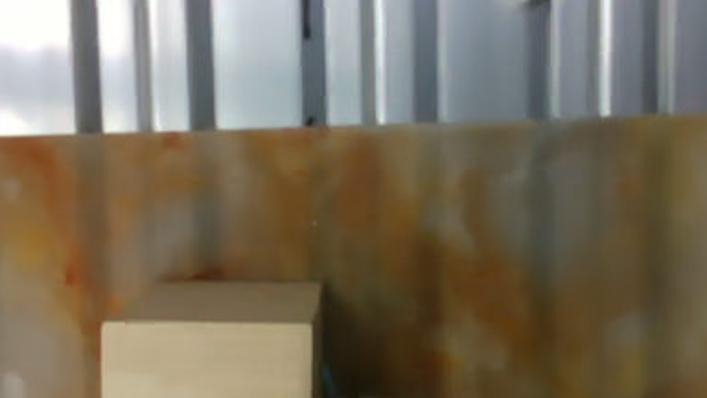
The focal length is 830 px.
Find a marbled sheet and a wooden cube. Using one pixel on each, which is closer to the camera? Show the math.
Marbled sheet: pixel (645, 284), depth ≈ 29.8 cm
Wooden cube: pixel (210, 347), depth ≈ 21.8 cm
Compare the depths: 21.8 < 29.8
Answer: wooden cube
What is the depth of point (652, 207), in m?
0.30
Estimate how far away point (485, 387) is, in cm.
30.1
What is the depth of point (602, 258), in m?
0.30
